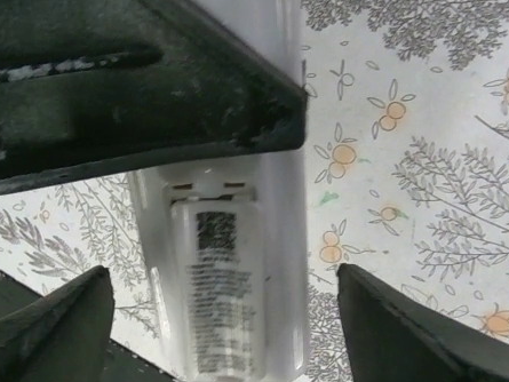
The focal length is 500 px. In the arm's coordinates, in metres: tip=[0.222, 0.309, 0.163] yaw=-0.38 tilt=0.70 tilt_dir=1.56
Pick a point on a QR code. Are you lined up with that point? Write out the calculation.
QR code: at (214, 222)
Going straight down, the gripper lands at: (225, 276)
Offset right in the picture ≈ 0.003 m
Offset up in the picture ≈ 0.022 m
Picture right, in the arm's axes = (cos(yaw), sin(yaw)) = (cos(-0.38), sin(-0.38)) = (0.929, -0.371)
Picture up, in the arm's axes = (-sin(yaw), cos(yaw)) = (0.371, 0.929)
Move = offset right × picture right + offset up × picture up = 0.003 × (0.929, -0.371) + 0.022 × (0.371, 0.929) = (0.011, 0.019) m
Target = tip + move = (0.222, 0.309) + (0.011, 0.019) = (0.233, 0.328) m
Distance to move = √(0.011² + 0.019²) = 0.022 m
Lined up (within 0.02 m)? 0.022 ≥ 0.02, so no
